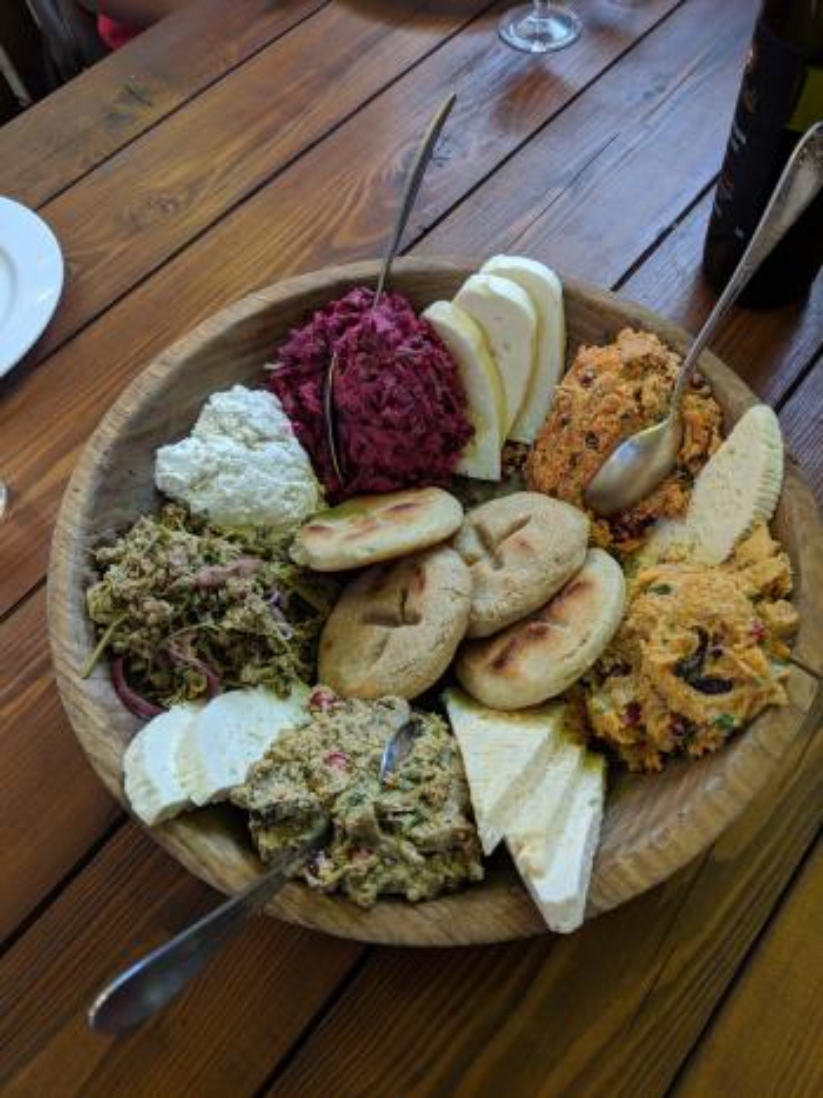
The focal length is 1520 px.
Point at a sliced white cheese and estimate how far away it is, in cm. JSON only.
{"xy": [544, 337], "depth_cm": 68.9}
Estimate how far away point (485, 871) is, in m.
0.564
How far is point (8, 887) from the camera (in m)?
0.615
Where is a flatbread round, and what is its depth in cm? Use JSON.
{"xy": [377, 530], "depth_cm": 63.7}
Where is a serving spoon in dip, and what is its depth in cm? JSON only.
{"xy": [384, 266], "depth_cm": 68.8}
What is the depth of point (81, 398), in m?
0.774
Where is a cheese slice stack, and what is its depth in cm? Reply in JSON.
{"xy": [534, 798], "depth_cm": 57.0}
